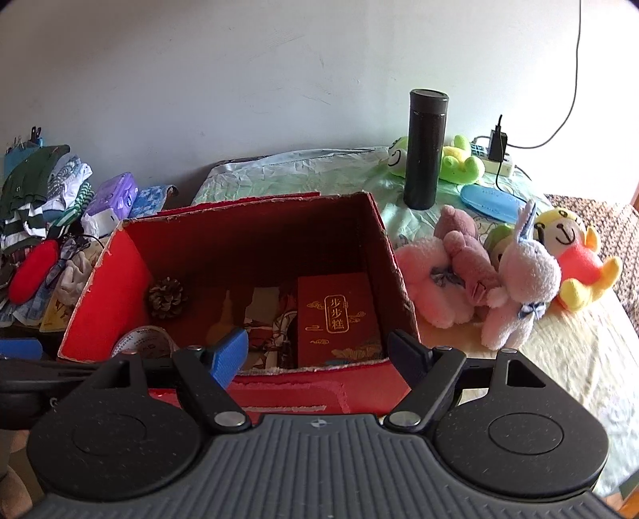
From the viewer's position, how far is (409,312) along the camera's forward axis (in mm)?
196

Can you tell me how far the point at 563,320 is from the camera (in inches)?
12.33

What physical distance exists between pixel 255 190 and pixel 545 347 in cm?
56.5

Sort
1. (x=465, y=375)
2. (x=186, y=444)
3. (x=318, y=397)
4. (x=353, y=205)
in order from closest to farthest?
(x=186, y=444), (x=465, y=375), (x=318, y=397), (x=353, y=205)

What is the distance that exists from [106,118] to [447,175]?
84.9 cm

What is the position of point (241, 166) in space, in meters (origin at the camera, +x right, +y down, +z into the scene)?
(-0.183, -0.213, 0.649)

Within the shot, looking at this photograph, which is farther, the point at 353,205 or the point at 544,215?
the point at 544,215

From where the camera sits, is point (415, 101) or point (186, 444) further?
point (415, 101)

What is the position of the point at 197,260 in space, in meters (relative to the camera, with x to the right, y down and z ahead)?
(-0.155, 0.002, 0.352)

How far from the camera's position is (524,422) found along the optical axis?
46mm

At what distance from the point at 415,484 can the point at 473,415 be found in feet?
0.08

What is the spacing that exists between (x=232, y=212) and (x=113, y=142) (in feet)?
2.06

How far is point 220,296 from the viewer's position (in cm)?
37.7

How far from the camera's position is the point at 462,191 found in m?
0.51

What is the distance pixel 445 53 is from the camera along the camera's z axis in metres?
0.52

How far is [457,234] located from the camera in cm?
33.5

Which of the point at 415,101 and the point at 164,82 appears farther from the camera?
the point at 164,82

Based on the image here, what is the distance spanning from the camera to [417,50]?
522 mm

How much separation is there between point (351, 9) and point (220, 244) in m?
0.55

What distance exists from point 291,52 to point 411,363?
25.69 inches

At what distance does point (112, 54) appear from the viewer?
0.46 m

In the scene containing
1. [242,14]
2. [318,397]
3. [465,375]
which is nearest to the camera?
[465,375]

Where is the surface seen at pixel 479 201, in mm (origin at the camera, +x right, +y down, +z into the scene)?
(294, -105, 487)
